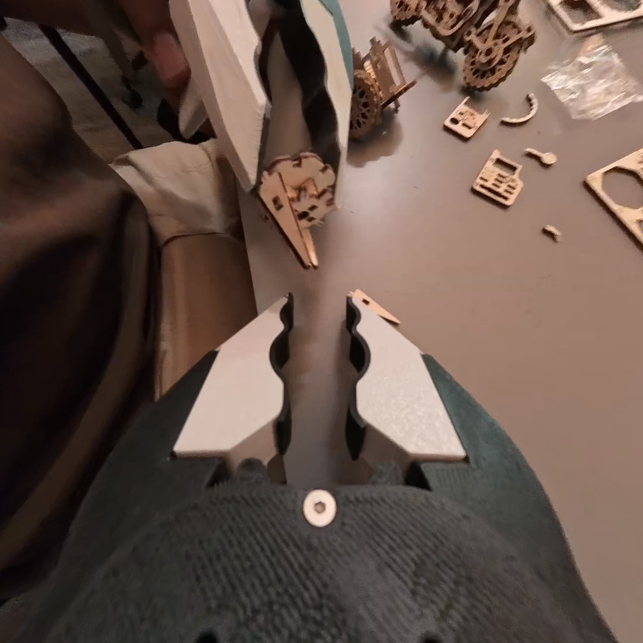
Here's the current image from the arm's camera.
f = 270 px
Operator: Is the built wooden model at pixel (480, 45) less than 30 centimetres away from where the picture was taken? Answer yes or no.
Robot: Yes
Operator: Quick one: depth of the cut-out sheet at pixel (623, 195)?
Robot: 18.4 centimetres
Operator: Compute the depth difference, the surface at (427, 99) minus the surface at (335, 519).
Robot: 15.5 centimetres
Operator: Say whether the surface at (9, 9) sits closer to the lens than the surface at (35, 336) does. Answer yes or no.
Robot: No
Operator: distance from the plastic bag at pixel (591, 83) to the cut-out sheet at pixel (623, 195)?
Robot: 8.9 centimetres
